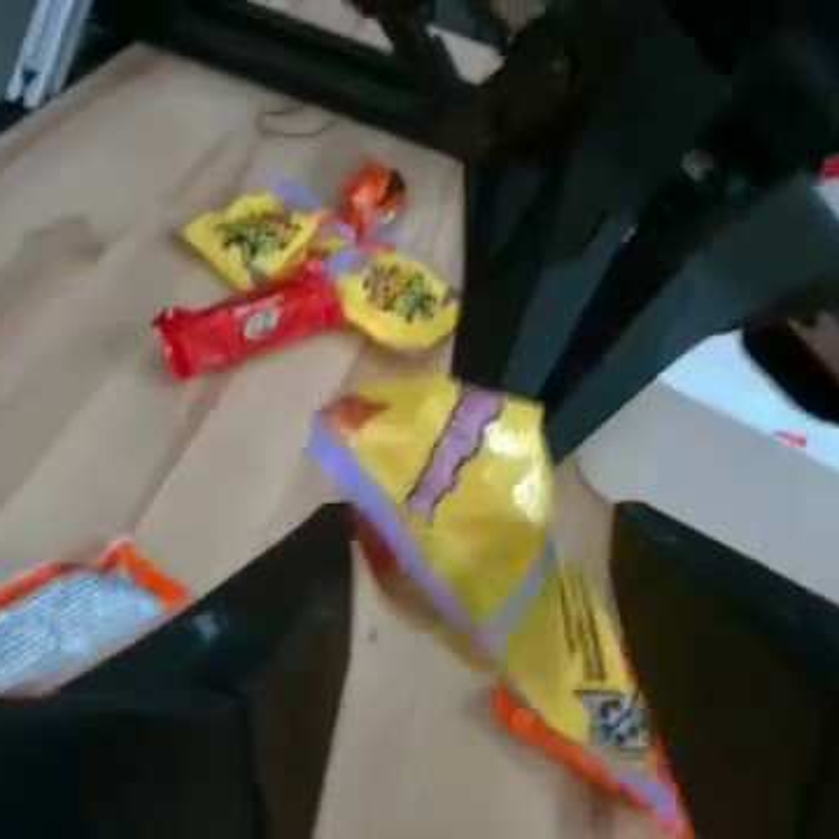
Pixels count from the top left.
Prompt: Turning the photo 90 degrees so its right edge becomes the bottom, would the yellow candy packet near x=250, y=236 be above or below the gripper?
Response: above

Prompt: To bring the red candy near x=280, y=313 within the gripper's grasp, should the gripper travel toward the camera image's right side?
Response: no

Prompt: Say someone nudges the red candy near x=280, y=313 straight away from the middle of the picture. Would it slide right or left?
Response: left

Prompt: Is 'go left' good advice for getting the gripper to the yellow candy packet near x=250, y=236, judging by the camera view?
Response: yes

